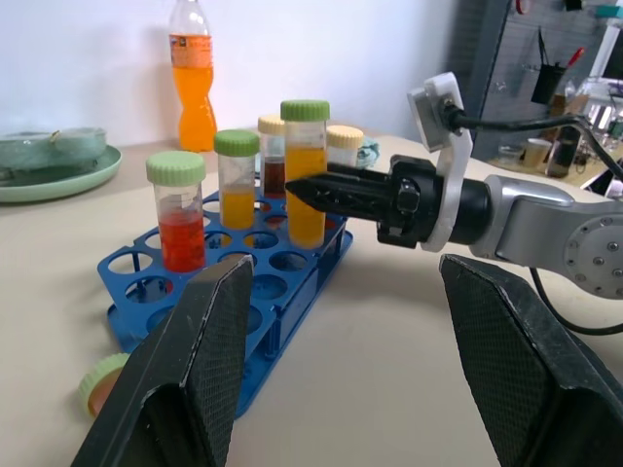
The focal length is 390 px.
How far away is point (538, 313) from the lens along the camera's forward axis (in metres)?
0.07

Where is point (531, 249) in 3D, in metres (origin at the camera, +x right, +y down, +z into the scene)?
(0.151, 0.010, 0.261)

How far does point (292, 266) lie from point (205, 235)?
0.250 ft

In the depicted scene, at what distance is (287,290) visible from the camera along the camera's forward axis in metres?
0.25

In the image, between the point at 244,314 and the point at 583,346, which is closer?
the point at 583,346

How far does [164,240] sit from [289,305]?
0.300ft

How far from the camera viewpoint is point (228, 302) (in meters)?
0.08

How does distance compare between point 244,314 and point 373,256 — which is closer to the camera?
point 244,314

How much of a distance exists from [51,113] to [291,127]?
0.48m

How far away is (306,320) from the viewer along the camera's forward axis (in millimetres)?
286

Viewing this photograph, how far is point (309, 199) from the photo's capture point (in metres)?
0.27

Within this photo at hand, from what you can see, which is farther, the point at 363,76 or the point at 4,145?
the point at 363,76

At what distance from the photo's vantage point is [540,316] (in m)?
0.07

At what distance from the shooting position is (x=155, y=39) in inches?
23.76

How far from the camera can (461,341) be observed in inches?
3.60

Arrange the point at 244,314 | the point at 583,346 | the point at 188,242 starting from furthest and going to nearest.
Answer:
the point at 188,242 > the point at 244,314 > the point at 583,346

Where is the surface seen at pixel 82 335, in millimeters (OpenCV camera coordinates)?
(-155, 68, 257)

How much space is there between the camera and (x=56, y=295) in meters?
0.29

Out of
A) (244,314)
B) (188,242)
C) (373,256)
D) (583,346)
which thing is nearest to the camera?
(583,346)

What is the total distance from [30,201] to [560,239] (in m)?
0.52

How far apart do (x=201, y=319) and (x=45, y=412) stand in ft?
0.66

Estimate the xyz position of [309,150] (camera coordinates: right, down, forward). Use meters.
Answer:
(-0.001, -0.055, 0.251)

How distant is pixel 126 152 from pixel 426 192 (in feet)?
1.71
